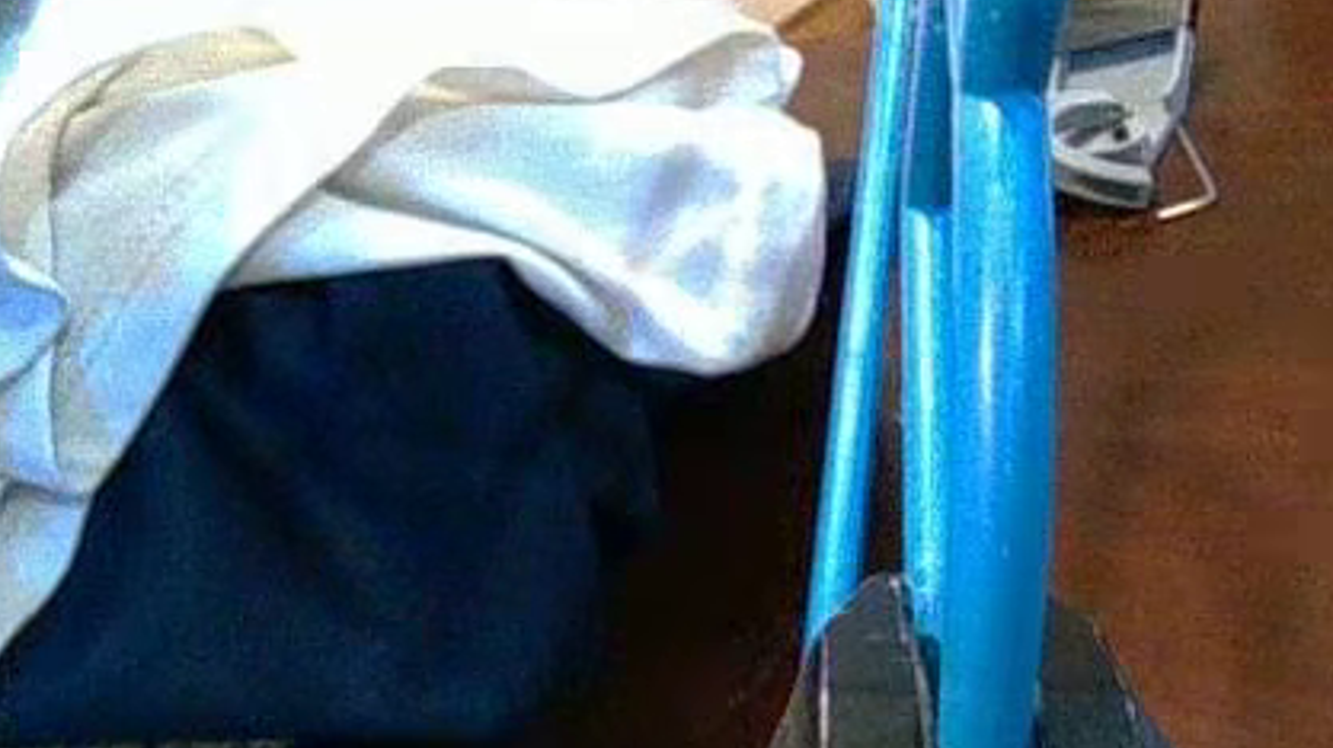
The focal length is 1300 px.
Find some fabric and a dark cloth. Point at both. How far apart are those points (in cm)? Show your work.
Fabric: pixel (174, 126), depth ≈ 21.3 cm
Dark cloth: pixel (366, 522), depth ≈ 22.8 cm
Difference in the image plane ≈ 7.2 cm
Depth difference = 22.8 - 21.3 = 1.5 cm
Straight-line distance = √(difference in the image plane² + depth difference²) = √(7.2² + 1.5²) = 7.4 cm
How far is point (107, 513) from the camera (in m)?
0.218
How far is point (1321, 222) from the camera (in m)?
0.366
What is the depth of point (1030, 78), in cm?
7.3
